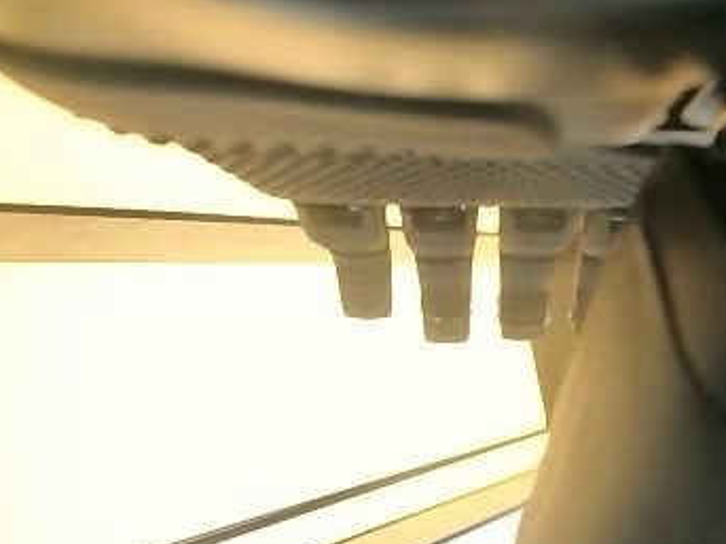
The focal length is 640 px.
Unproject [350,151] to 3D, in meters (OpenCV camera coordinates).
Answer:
(-0.001, -0.012, 0.070)

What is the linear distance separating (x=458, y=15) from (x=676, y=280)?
0.026 meters

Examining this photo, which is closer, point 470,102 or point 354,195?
point 470,102

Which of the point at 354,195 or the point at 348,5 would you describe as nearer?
the point at 348,5

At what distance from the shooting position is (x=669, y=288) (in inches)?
1.99

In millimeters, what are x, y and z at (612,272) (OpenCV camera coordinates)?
(23, 0, 58)

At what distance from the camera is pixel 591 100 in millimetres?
55

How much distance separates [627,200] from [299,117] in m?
0.036

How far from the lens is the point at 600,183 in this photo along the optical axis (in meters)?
0.069

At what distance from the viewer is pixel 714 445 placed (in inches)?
1.87

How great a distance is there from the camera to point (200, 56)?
5.9cm

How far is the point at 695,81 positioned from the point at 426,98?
0.073 feet

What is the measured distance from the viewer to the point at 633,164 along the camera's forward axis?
0.063 m

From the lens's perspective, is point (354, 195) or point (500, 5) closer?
point (500, 5)

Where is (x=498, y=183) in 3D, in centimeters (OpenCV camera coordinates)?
(1.5, -1.0, 7.4)

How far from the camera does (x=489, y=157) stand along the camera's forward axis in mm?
68

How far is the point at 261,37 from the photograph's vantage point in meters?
0.055

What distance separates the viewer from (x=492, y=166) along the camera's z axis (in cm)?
7.0

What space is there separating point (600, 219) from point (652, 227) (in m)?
0.035

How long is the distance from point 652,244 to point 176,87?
0.042m
